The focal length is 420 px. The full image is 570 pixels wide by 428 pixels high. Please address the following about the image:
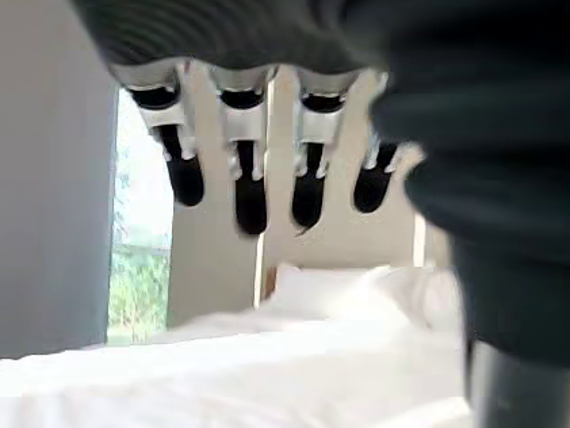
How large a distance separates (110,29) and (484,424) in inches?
4.08

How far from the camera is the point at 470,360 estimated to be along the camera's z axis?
76 millimetres

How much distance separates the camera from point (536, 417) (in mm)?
69

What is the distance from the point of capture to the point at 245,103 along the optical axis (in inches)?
6.12

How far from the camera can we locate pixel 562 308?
0.059 metres

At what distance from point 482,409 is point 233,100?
0.123 metres

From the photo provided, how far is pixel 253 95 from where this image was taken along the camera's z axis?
0.153 metres

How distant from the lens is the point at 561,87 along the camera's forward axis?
47mm

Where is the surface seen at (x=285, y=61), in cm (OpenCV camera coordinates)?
(0.0, -2.9, 8.6)

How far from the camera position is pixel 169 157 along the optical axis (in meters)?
0.163

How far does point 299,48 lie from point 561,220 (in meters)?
0.054

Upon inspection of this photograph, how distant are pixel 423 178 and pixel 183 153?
0.376 ft

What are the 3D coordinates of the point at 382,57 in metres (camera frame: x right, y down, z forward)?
(0.014, -0.021, 0.061)

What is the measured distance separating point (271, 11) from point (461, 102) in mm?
36

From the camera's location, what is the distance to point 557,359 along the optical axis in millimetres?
62

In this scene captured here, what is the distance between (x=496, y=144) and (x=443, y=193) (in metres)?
0.010

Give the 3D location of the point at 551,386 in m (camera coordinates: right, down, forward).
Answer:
(0.045, 0.029, 0.065)

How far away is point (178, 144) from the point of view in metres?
0.159
